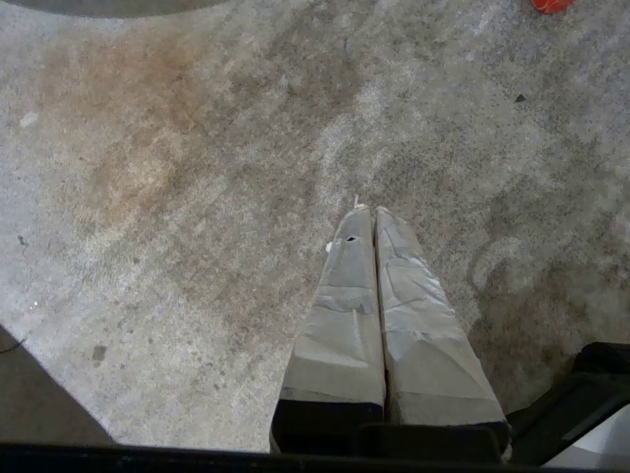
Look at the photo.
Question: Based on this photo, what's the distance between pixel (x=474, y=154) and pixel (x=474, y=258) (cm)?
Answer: 14.1

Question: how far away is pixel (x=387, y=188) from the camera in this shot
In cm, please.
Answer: 57.6

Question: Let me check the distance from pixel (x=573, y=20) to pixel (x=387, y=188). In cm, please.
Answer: 34.6

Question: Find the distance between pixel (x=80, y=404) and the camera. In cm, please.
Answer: 59.2

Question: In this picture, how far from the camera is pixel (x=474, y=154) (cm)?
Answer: 57.1

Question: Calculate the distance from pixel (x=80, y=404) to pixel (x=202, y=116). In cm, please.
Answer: 43.1

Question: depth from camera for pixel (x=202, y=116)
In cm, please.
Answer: 59.6

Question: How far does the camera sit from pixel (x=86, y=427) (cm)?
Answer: 59.0

